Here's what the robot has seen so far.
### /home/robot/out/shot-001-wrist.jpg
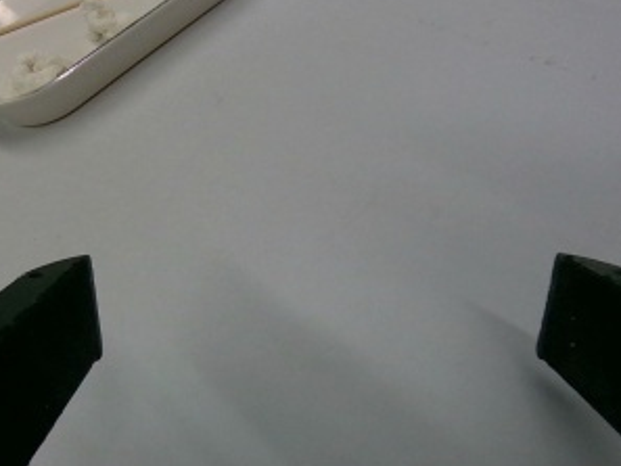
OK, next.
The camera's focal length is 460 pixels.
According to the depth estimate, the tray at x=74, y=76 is 17.3 centimetres from the camera.
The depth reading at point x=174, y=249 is 13.7 centimetres.
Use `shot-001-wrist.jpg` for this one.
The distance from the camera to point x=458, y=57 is 16.9 centimetres.
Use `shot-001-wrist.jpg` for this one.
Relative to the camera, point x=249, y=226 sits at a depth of 13.8 centimetres.
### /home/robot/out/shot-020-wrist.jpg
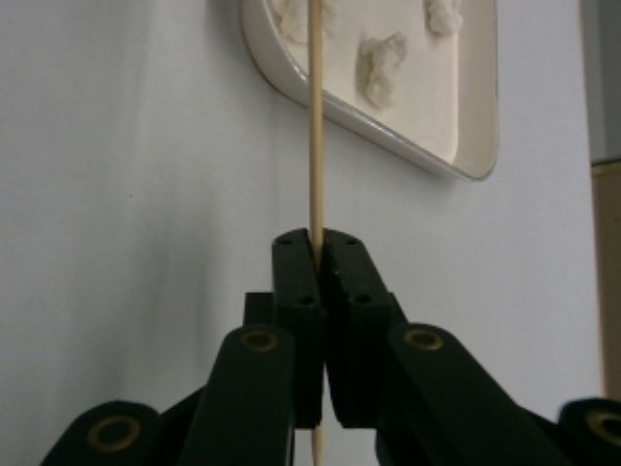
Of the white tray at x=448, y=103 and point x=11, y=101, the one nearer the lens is point x=11, y=101.
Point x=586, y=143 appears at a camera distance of 40.6 centimetres.
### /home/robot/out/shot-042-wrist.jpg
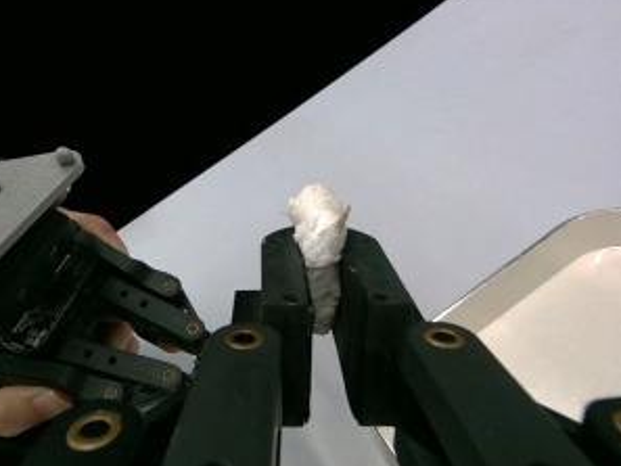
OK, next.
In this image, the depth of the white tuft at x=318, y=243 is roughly 10.2 centimetres.
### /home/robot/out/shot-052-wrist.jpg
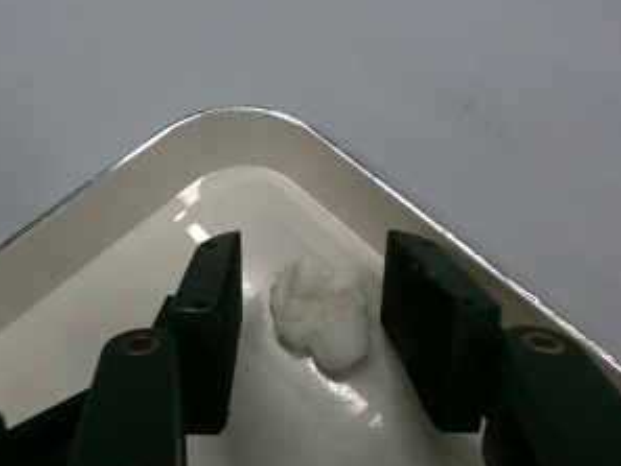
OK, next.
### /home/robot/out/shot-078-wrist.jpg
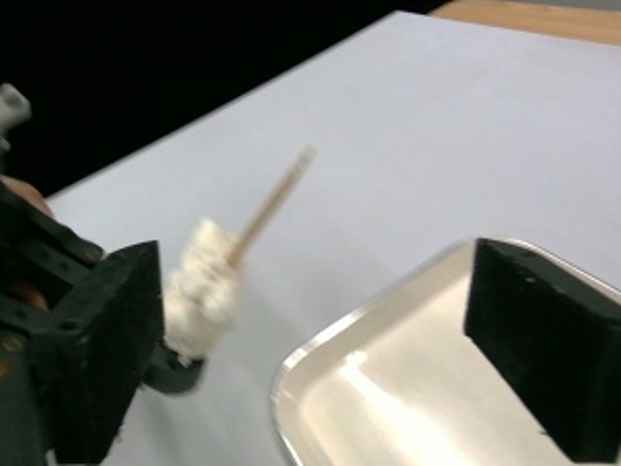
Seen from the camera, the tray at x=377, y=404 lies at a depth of 20.5 centimetres.
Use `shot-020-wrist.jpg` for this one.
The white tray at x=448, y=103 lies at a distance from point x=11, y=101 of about 19.4 centimetres.
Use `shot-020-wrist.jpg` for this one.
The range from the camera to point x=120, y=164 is 10.8 centimetres.
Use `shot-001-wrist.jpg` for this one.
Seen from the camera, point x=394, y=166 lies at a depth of 14.4 centimetres.
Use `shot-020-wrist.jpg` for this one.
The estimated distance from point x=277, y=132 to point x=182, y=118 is 3.5 centimetres.
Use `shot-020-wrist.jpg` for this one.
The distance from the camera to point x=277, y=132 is 14.9 centimetres.
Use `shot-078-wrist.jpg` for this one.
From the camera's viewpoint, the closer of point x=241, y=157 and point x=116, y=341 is point x=116, y=341.
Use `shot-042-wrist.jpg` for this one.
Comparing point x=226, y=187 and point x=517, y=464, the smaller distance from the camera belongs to point x=517, y=464.
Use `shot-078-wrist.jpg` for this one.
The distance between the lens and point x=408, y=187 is 31.3 centimetres.
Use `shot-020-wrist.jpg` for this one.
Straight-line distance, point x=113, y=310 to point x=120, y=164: 3.6 centimetres.
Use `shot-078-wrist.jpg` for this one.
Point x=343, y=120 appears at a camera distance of 40.1 centimetres.
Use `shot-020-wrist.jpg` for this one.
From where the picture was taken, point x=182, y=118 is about 12.3 centimetres away.
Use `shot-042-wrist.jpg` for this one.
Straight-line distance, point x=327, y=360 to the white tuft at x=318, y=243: 15.4 centimetres.
